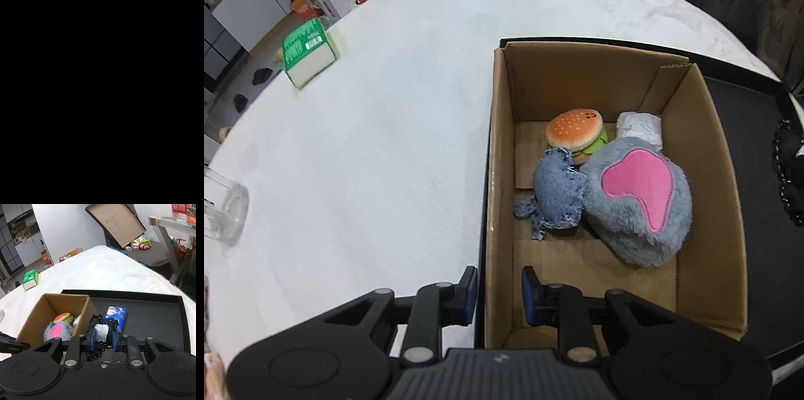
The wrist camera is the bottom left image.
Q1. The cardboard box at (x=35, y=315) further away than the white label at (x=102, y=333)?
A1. Yes.

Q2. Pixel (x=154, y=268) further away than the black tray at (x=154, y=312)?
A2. Yes.

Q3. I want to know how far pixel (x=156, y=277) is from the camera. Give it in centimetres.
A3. That's 34.9 centimetres.

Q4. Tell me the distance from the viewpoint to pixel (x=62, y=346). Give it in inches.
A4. I'd say 3.7 inches.

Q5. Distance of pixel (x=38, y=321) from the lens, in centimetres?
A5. Its depth is about 26.1 centimetres.

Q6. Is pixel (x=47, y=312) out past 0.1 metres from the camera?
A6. Yes.

